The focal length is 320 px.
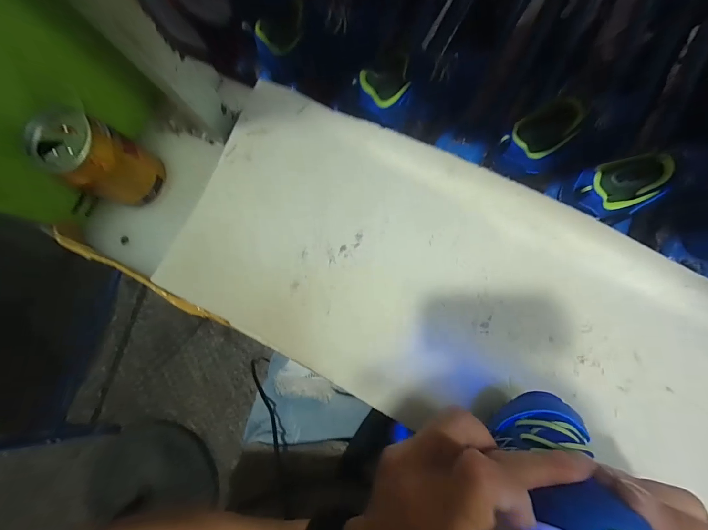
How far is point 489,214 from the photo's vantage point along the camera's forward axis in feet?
0.987

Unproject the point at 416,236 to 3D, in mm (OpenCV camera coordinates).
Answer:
(60, -28, 307)

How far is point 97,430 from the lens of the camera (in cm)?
102.6

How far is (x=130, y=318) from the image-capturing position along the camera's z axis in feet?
3.692

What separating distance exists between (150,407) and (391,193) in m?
1.163

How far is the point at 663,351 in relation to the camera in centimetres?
27.8

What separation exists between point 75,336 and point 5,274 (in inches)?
13.39

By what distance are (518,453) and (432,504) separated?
58 mm

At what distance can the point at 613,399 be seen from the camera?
0.277 m

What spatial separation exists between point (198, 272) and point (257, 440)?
230 mm

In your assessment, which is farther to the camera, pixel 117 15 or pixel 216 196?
pixel 216 196

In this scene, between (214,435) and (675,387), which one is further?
(214,435)

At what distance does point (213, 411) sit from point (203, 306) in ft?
3.009

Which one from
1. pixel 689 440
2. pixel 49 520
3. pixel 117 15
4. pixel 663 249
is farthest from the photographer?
pixel 49 520

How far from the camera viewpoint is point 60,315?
1.004 meters

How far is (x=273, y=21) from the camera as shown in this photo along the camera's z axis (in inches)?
13.73

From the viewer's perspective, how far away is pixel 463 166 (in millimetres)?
310

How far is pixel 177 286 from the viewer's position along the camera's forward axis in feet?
1.043

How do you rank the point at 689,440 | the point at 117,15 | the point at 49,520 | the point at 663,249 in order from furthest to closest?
1. the point at 49,520
2. the point at 663,249
3. the point at 689,440
4. the point at 117,15

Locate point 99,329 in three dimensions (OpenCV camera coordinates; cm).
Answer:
(-85.0, 21.6, 107.5)

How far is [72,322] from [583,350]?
4.386 feet

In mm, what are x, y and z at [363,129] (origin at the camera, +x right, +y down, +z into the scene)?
(9, -135, 319)

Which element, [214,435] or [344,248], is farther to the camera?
[214,435]
